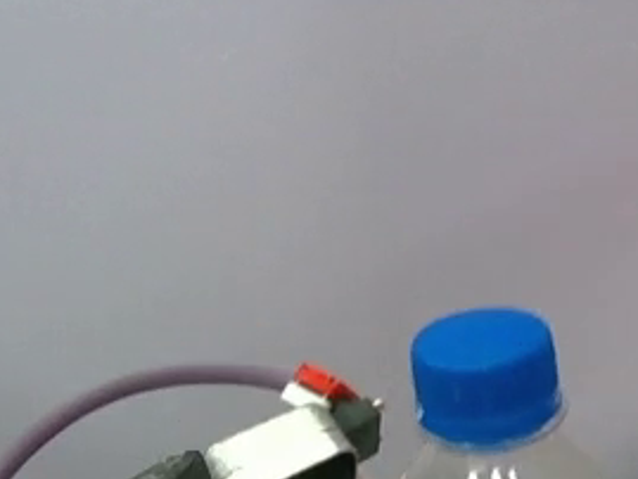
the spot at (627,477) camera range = 31.8 in
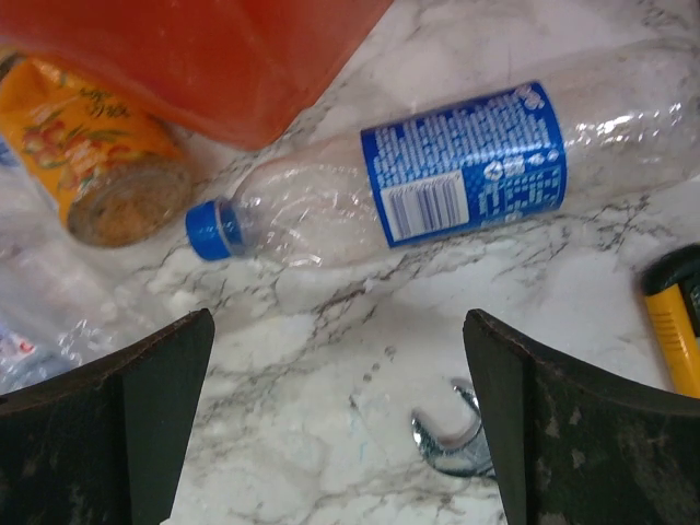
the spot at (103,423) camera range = 3.4 in
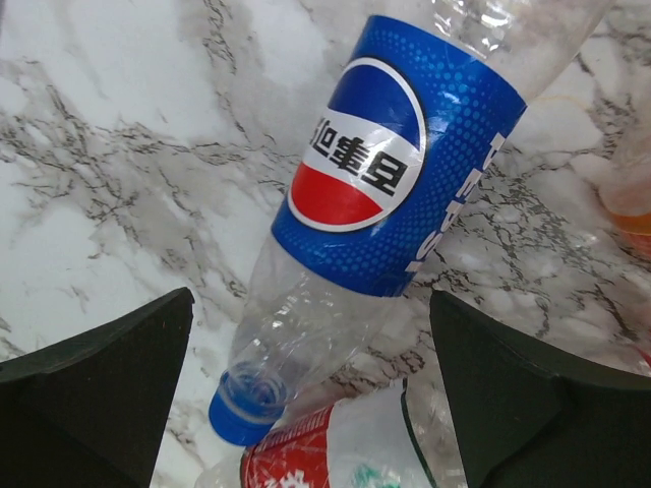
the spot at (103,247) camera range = 8.8 in
